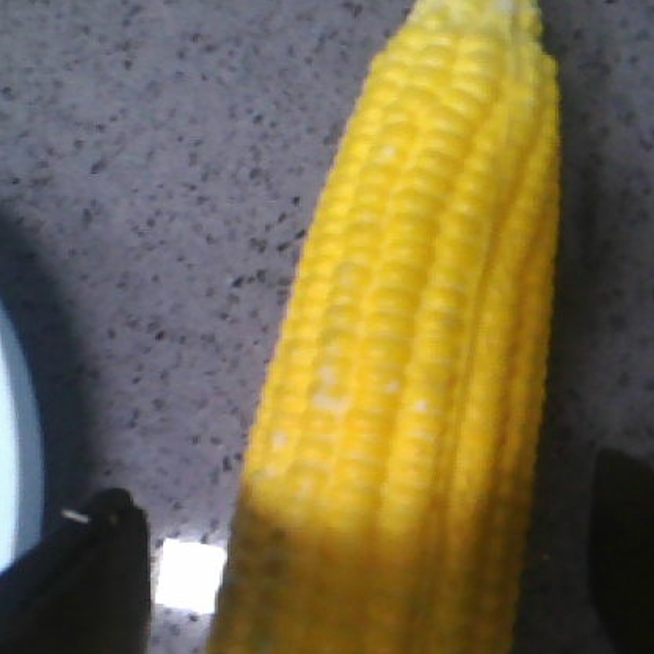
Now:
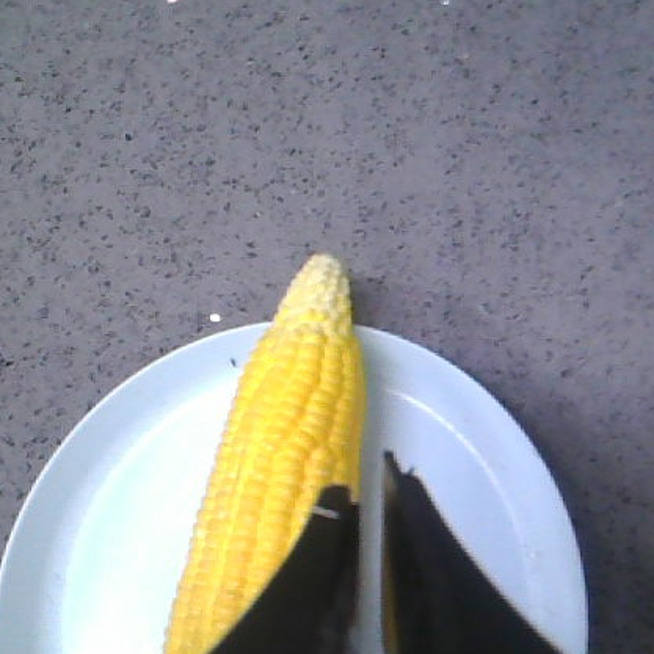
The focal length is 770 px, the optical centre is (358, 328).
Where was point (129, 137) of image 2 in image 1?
out of view
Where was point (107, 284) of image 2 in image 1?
out of view
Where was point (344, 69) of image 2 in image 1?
out of view
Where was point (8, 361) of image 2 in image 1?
out of view
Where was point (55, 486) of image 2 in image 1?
out of view
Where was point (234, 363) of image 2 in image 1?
out of view
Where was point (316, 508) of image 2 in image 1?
on the gripper
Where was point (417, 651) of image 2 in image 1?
on the gripper
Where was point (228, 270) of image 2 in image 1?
out of view
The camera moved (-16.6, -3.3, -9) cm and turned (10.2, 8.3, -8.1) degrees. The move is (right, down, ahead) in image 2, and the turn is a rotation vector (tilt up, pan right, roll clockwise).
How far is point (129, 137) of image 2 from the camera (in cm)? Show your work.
In image 1: out of view, so can't triangulate
Depth by eye ~ 33.4 cm
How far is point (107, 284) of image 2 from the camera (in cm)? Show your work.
In image 1: out of view, so can't triangulate
Depth by eye ~ 30.8 cm
